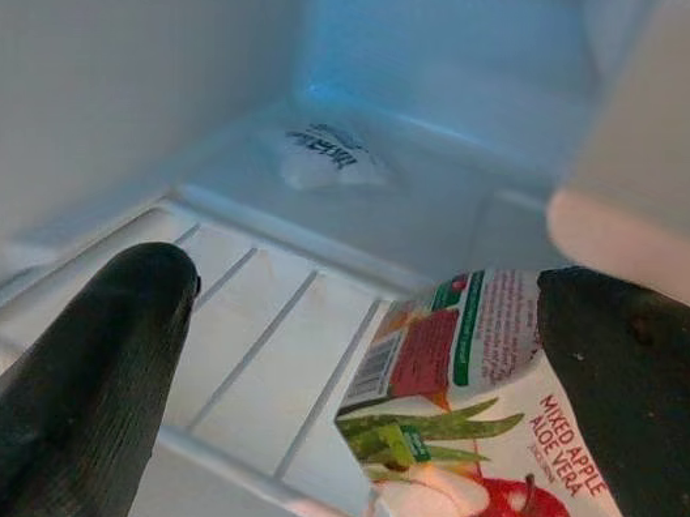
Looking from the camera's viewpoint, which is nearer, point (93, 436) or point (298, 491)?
point (93, 436)

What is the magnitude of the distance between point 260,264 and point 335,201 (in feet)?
0.195

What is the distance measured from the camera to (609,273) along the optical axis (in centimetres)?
8.4

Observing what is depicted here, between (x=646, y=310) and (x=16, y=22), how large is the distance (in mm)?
174

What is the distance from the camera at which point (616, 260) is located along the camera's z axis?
8.4 centimetres

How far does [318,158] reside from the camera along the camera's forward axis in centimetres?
29.8

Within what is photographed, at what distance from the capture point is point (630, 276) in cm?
8.3

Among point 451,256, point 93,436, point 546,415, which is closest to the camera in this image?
point 93,436

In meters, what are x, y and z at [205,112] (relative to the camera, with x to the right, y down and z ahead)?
(-0.070, -0.073, 0.257)

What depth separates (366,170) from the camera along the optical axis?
30.0 cm

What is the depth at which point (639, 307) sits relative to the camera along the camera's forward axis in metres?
0.076

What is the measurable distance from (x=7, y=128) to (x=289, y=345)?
0.409 ft

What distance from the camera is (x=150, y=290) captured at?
0.262 feet

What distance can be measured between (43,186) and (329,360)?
0.406ft

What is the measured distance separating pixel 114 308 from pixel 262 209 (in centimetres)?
19.7

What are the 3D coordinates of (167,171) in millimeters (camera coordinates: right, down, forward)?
(-84, -41, 246)

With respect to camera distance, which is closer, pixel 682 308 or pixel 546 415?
pixel 682 308

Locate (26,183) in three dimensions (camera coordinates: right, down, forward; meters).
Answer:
(-0.109, -0.026, 0.174)

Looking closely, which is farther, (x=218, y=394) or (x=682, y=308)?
(x=218, y=394)

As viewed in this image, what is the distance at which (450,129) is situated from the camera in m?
0.313

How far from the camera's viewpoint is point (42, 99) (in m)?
0.167

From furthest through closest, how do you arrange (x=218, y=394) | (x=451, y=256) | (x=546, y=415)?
(x=451, y=256) > (x=218, y=394) > (x=546, y=415)

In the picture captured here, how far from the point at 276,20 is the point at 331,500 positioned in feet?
0.801
